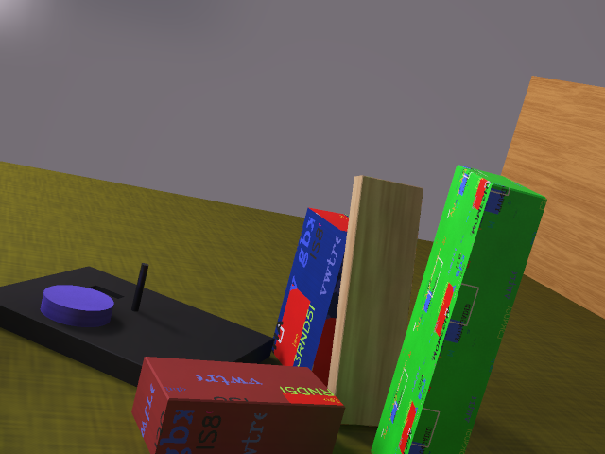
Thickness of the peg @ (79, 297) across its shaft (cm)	4 centimeters
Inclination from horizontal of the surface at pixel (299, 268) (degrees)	90°
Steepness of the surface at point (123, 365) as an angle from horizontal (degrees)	90°
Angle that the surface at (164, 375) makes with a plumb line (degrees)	89°
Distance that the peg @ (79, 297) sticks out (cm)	1 centimeter
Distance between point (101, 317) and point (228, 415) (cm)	13 centimeters
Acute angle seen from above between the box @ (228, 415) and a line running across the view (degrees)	25°
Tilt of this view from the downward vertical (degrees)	79°
